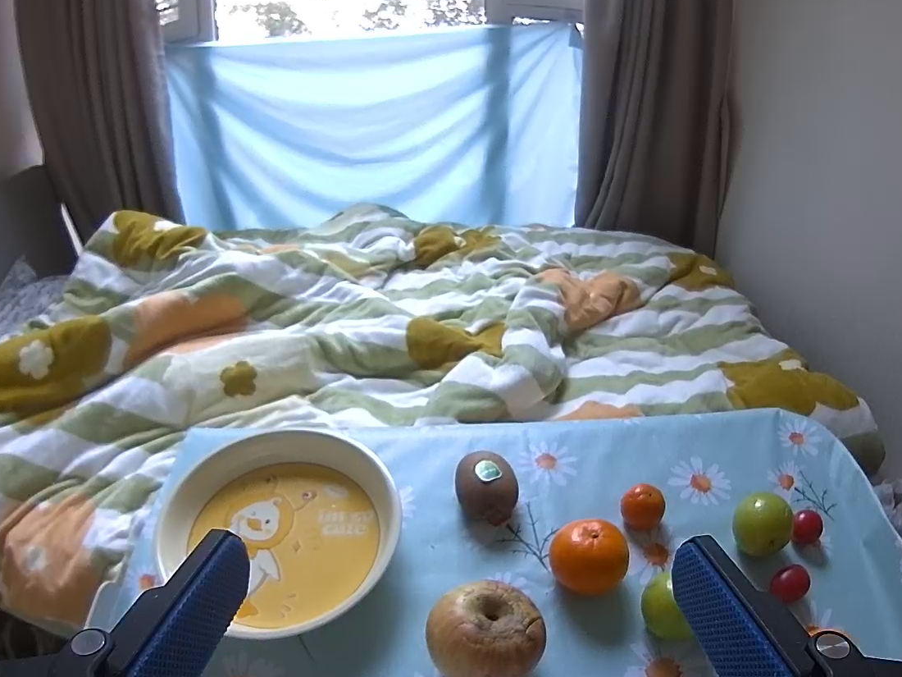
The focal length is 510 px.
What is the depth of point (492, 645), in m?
0.253
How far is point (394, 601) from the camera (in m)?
0.337
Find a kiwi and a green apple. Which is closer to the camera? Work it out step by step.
Kiwi: pixel (487, 491), depth ≈ 37.9 cm
Green apple: pixel (764, 520), depth ≈ 33.2 cm
Depths: 33.2 < 37.9
Closer to the camera: green apple
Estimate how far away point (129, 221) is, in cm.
95.7
